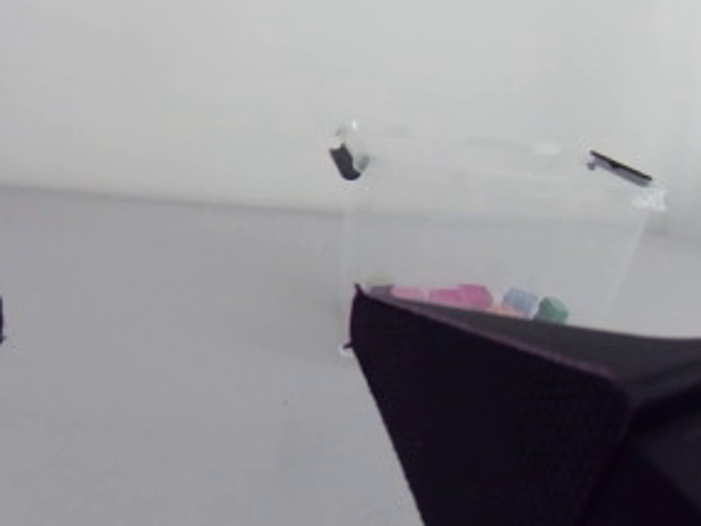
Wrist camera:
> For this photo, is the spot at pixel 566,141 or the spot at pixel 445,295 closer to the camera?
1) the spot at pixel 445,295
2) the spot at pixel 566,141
1
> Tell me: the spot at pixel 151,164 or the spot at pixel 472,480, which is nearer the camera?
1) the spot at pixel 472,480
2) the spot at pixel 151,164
1
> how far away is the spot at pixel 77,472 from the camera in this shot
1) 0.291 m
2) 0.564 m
1
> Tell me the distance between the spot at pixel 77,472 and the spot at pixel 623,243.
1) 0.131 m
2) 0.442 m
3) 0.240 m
2
